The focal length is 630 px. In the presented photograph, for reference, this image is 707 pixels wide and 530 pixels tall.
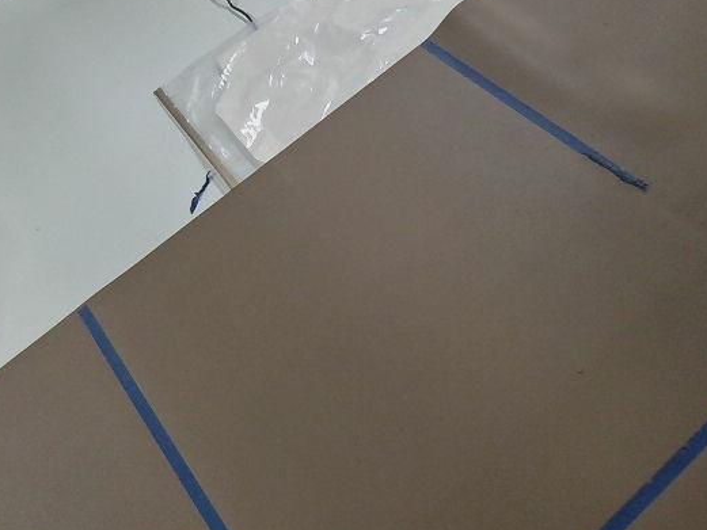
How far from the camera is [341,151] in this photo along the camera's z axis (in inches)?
22.60

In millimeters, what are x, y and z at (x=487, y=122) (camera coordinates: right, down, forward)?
(118, -125, 554)

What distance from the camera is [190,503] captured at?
45.3 centimetres

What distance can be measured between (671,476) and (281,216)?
1.159 ft

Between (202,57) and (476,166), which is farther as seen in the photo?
(202,57)

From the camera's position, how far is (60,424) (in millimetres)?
503

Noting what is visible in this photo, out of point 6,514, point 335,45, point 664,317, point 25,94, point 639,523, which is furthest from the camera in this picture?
point 25,94

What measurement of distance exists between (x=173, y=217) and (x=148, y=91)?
21.0 cm

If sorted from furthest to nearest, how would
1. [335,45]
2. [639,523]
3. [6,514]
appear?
[335,45]
[6,514]
[639,523]

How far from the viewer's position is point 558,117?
0.541 m

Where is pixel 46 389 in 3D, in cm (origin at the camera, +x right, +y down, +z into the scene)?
(-25.3, 10.3, 52.0)

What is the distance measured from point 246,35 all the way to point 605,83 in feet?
1.568

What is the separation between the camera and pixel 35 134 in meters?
0.825

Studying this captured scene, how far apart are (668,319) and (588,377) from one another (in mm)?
71

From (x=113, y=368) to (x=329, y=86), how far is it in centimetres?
41.7

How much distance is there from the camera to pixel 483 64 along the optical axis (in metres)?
0.586

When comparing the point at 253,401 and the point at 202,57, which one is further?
the point at 202,57

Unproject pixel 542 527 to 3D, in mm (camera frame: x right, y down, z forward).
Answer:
(119, 166, 398)

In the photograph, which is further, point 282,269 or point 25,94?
point 25,94

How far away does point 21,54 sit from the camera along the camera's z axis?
2.979ft

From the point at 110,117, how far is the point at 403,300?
52.0 cm

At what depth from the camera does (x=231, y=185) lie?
2.343 feet

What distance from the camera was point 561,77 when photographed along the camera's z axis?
22.03 inches
